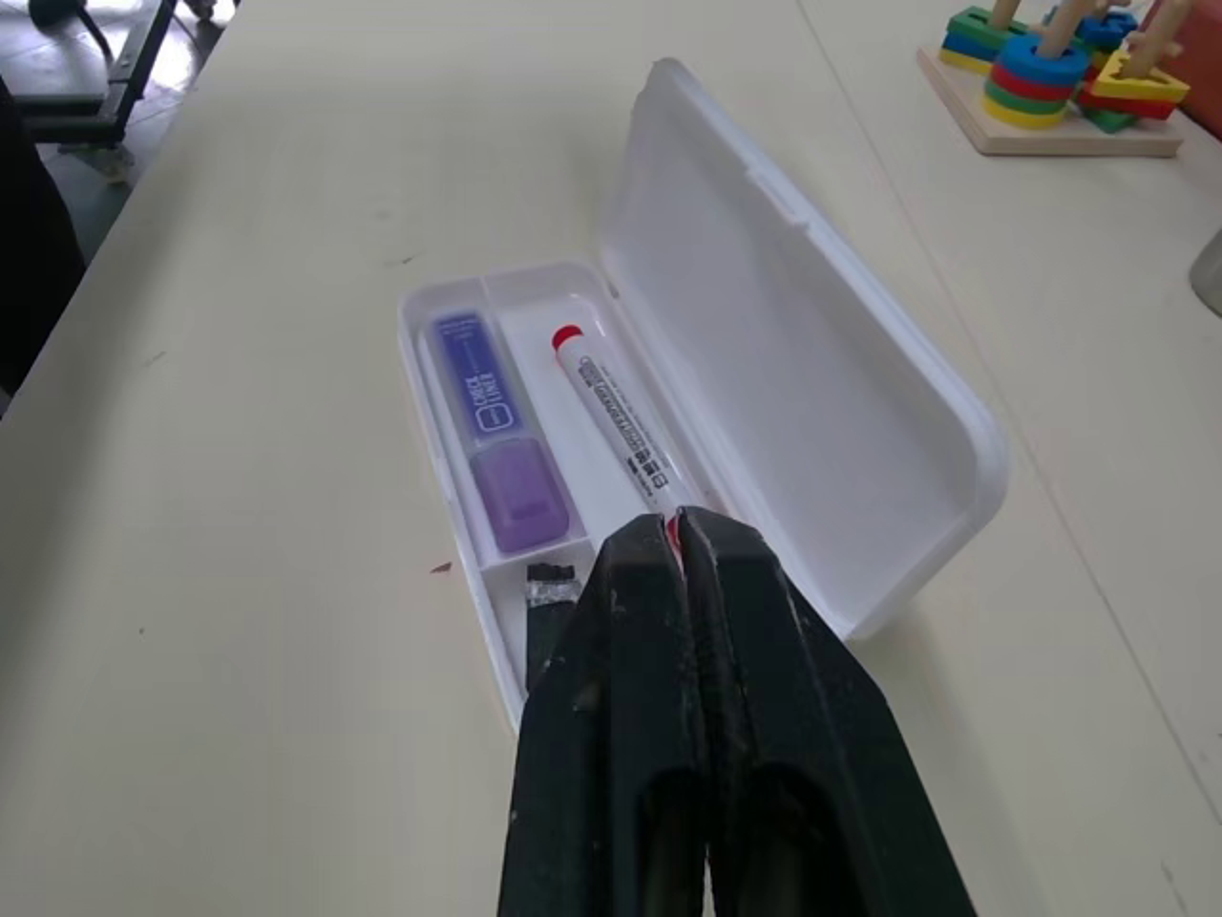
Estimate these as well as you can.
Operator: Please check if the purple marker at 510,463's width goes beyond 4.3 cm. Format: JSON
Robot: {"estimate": false}
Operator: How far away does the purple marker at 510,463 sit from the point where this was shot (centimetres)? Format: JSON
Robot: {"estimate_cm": 27.4}
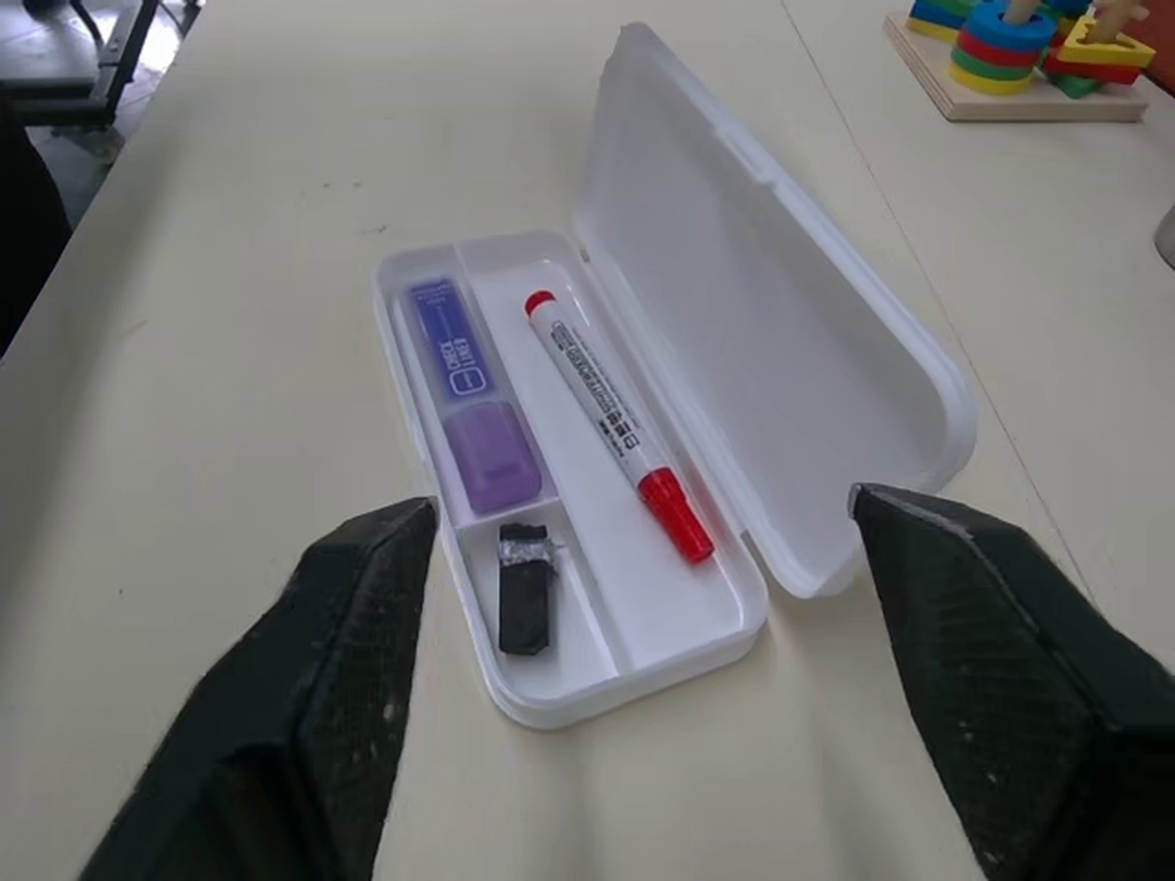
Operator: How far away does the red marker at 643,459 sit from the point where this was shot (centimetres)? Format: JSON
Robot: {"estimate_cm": 25.8}
